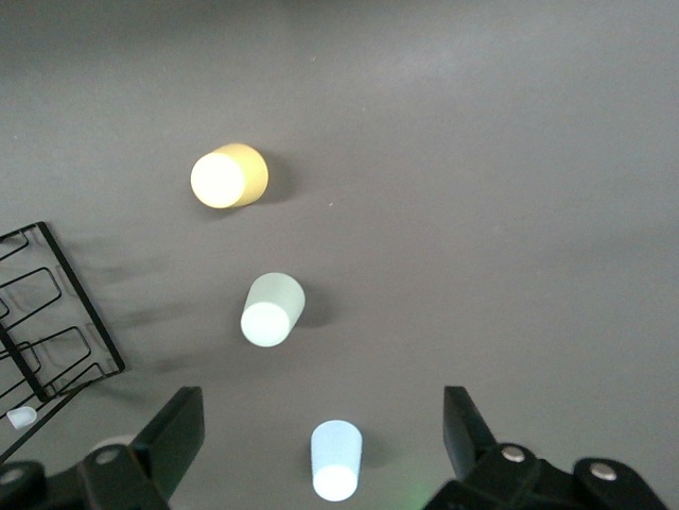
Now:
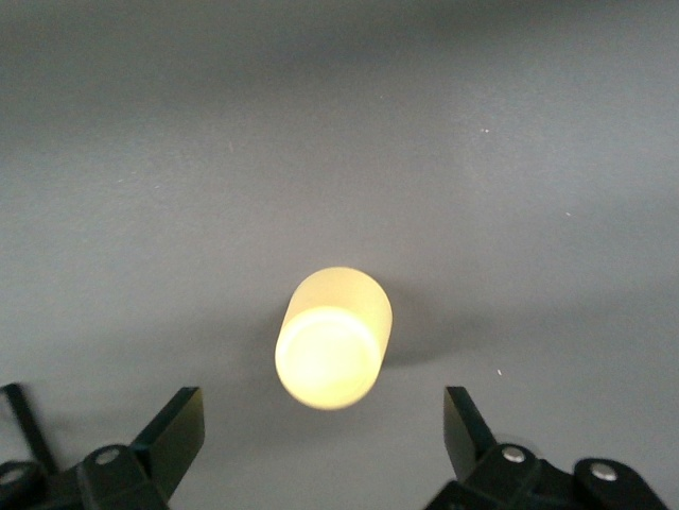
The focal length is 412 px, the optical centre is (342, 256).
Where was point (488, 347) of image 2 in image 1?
[323, 189]
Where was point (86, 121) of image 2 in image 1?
[71, 51]
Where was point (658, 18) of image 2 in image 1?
out of view
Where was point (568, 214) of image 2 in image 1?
[364, 108]
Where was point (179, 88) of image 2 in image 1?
[128, 30]
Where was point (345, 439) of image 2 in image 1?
[245, 247]
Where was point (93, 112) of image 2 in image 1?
[75, 45]
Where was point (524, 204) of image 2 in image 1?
[339, 102]
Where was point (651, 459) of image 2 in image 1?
[418, 252]
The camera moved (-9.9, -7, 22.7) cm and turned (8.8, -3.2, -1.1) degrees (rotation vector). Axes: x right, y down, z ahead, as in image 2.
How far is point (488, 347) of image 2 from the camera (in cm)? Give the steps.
Match in image 1: (323, 189)
Lens distortion: small
With the camera's turn undone = (323, 189) rotated by (-8.8, 3.2, 1.1) degrees = (347, 253)
Shift in x = 347 - 488 = -141 px
Pixels from centre = 347 - 342 = 5 px
Depth = (focal length * move right - pixels from centre * move ahead) / shift = (412 * (-9.9) - 5 * 22.7) / (-141) = (-4078.8 - 113.5) / (-141) = -4192.3 / (-141) = 29.7 cm
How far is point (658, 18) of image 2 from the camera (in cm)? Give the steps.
Match in image 1: out of view, so can't triangulate
Depth ~ 26.4 cm
